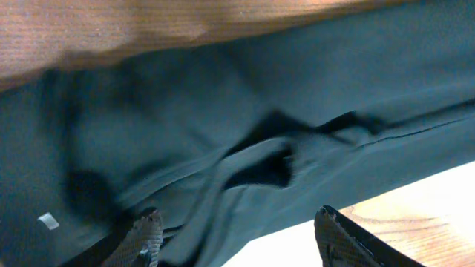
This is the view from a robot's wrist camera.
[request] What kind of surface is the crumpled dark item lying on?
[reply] It is lying on a brown surface with a wood-like grain.
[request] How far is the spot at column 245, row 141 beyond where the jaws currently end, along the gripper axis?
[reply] Close to 0.086m.
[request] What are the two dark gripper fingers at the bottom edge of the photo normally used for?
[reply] They are used for grasping and picking up objects.
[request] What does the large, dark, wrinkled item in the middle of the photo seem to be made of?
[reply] Soft fabric
